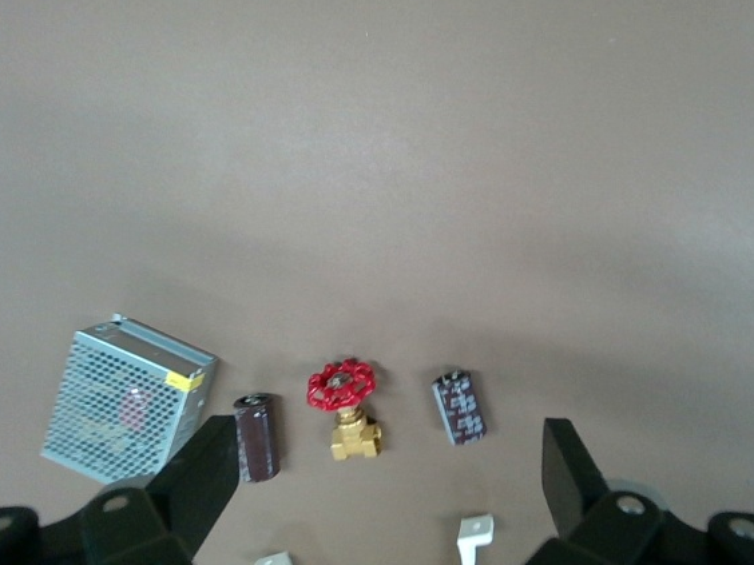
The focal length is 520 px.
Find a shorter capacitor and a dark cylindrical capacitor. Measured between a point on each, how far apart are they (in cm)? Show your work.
Shorter capacitor: at (460, 406), depth ≈ 37.3 cm
Dark cylindrical capacitor: at (257, 436), depth ≈ 40.0 cm
Gap across the image ≈ 15.9 cm
Depth gap = 40.0 - 37.3 = 2.7 cm
Straight-line distance = sqrt(gap across the image^2 + depth gap^2) = sqrt(15.9^2 + 2.7^2) = 16.1 cm
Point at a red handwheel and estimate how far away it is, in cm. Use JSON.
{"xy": [346, 400], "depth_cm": 36.3}
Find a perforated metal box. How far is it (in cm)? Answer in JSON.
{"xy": [124, 401], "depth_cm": 39.4}
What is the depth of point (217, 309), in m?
0.42
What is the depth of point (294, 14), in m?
0.39
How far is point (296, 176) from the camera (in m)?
0.40
